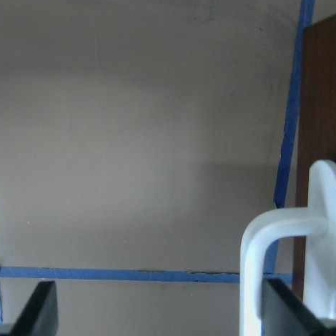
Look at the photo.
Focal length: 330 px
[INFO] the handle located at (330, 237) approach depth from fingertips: 1.1 centimetres
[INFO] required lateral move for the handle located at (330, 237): Right
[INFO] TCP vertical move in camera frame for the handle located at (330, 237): Up
